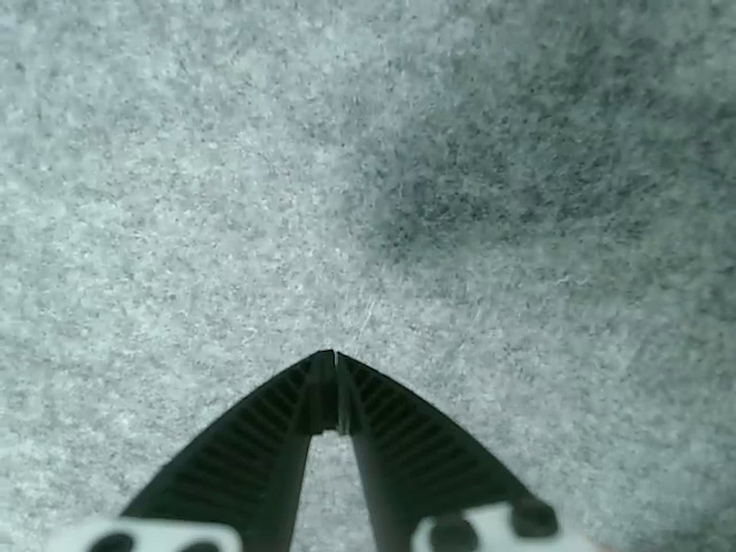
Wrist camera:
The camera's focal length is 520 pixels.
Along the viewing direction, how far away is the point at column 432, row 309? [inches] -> 6.3 in
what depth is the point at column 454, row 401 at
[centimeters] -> 17.3 cm
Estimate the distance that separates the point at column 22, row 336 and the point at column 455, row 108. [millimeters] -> 151 mm
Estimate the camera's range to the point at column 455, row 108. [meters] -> 0.140 m
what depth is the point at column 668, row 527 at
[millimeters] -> 187 mm
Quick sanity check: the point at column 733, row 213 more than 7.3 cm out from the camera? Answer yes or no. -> yes
